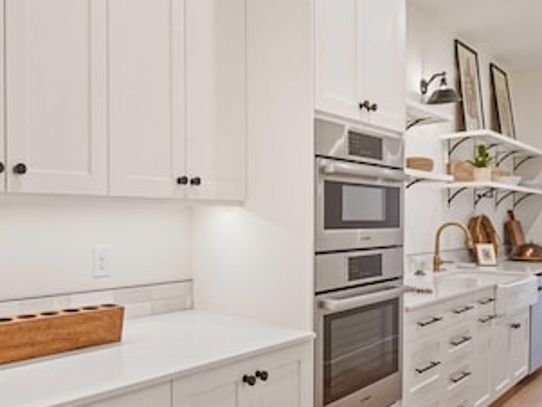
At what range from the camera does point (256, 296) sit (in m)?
1.98

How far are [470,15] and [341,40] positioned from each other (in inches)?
109

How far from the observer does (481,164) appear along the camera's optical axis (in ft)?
15.2

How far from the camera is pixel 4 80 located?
1.23m

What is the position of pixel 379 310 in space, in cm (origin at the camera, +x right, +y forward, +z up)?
(43, 227, -46)

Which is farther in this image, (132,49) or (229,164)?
(229,164)

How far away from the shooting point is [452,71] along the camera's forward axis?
184 inches

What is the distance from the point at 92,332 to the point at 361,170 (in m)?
1.23

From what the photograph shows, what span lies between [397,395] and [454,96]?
1962 mm

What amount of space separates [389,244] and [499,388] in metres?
1.88

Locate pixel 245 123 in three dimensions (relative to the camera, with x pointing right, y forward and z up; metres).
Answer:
(-0.12, 2.00, 0.32)

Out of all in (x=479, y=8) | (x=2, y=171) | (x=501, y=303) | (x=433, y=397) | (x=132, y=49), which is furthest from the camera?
(x=479, y=8)

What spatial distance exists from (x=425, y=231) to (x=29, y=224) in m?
3.27

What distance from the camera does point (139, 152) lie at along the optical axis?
1.61 metres

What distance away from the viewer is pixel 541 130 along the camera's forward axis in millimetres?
6100

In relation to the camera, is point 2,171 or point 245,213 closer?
point 2,171

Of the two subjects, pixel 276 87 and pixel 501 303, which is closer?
pixel 276 87

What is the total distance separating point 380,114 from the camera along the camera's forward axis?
2.33 m

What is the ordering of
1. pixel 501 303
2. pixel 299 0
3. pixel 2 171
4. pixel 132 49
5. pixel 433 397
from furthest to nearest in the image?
pixel 501 303, pixel 433 397, pixel 299 0, pixel 132 49, pixel 2 171

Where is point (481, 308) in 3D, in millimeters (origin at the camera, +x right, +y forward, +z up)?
(1191, 3316, -631)

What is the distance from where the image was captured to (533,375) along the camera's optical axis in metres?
4.53

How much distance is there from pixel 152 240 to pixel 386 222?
1.03 m

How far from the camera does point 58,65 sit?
137cm
